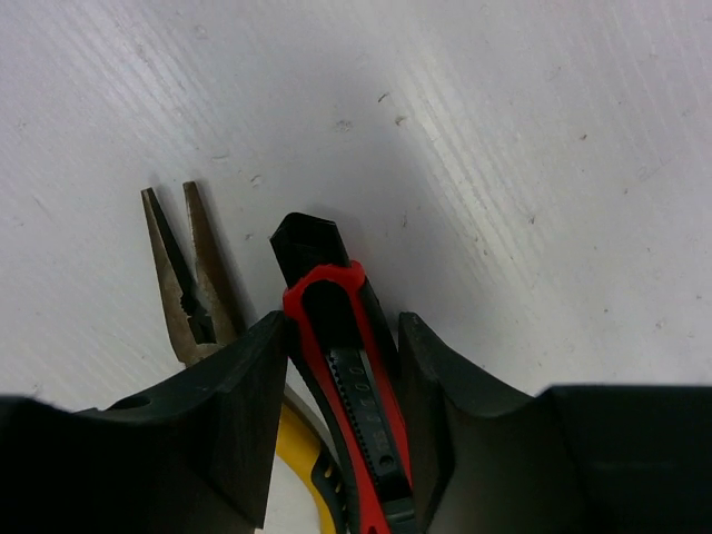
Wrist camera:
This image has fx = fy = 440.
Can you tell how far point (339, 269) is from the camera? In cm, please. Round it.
Its depth is about 13 cm.

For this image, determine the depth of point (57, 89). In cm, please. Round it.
Roughly 12 cm from the viewpoint.

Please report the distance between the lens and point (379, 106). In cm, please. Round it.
The camera is 12 cm from point (379, 106).

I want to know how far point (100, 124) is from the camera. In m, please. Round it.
0.12 m or so.

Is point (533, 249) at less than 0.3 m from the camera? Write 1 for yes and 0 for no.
1

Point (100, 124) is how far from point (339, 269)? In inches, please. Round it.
Close to 3 in.

